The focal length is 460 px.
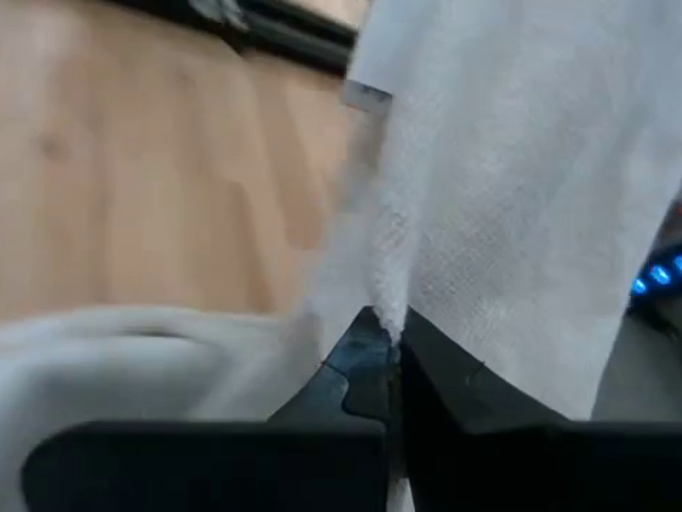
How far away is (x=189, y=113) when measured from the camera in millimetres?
380

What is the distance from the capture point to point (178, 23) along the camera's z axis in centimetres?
41.6

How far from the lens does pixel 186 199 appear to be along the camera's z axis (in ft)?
1.12

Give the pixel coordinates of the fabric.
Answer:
[533, 185]

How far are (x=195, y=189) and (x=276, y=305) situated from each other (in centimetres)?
10.8

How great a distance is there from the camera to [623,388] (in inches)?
96.14

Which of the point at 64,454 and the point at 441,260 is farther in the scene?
the point at 441,260

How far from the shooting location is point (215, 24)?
16.88 inches

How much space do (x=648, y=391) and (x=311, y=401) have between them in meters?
3.19

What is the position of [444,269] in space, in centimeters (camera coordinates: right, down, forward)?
(2.9, 0.4, 12.8)

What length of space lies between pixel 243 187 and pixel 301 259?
0.08 m

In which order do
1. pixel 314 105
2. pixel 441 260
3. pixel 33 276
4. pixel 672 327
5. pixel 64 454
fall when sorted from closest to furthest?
pixel 64 454 → pixel 441 260 → pixel 33 276 → pixel 314 105 → pixel 672 327

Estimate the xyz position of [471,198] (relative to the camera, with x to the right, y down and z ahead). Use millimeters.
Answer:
(37, -16, 129)

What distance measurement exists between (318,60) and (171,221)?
0.916 ft

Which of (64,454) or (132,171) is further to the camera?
(132,171)

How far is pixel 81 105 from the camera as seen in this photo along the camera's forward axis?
32.6 cm

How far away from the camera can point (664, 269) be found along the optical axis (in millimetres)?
2757

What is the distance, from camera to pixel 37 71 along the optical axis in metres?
0.32
